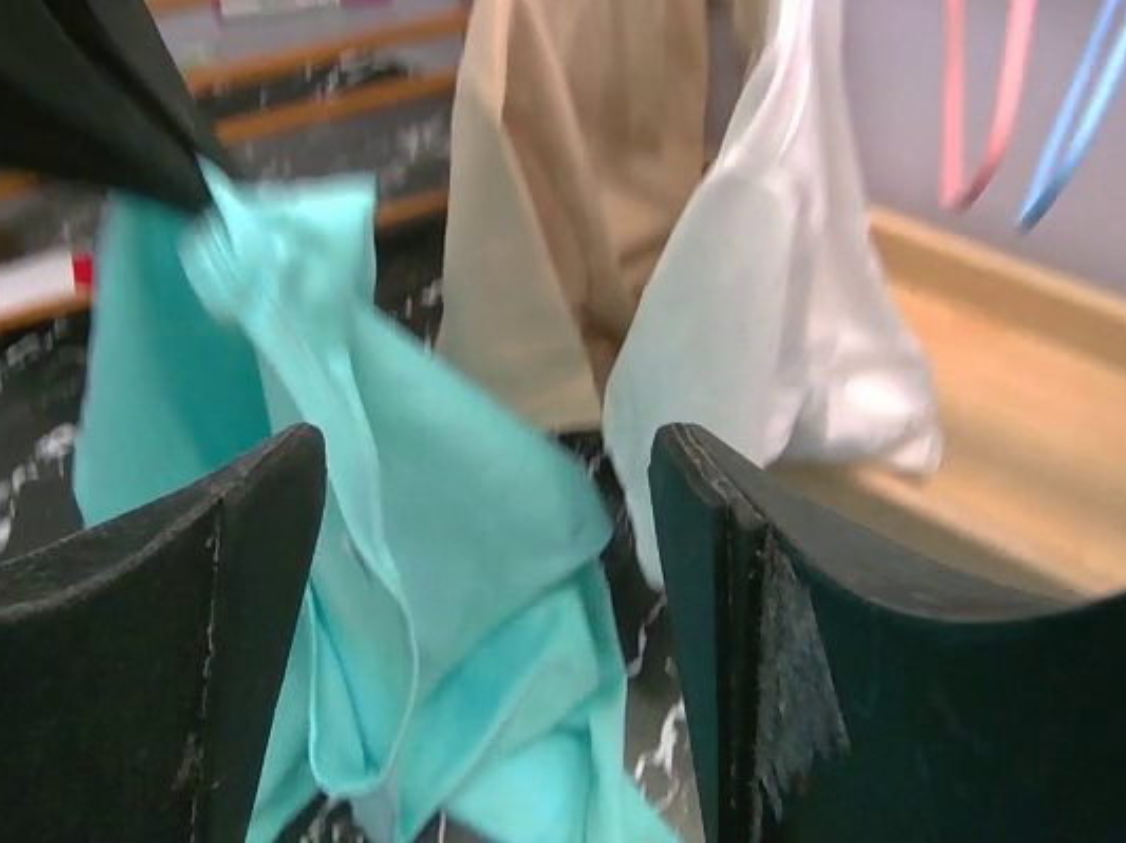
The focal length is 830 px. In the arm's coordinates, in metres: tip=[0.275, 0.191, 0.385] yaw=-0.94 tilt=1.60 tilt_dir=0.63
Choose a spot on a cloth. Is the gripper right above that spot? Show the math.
Cloth: pixel (455, 683)
Spot straight below the gripper: (545, 841)
Offset right in the picture ~ -0.045 m
Offset up in the picture ~ 0.067 m
Picture right, in the arm's axes = (cos(yaw), sin(yaw)) = (cos(-0.94), sin(-0.94)) = (0.590, -0.808)
Picture up, in the arm's axes = (-sin(yaw), cos(yaw)) = (0.808, 0.590)
Move = offset right * picture right + offset up * picture up = -0.045 * (0.590, -0.808) + 0.067 * (0.808, 0.590) = (0.028, 0.076) m
Target = tip + move = (0.275, 0.191) + (0.028, 0.076) = (0.303, 0.267) m
Length of the move = sqrt(0.028**2 + 0.076**2) = 0.081 m
Lined up (within 0.02 m)? 0.081 >= 0.02, so no
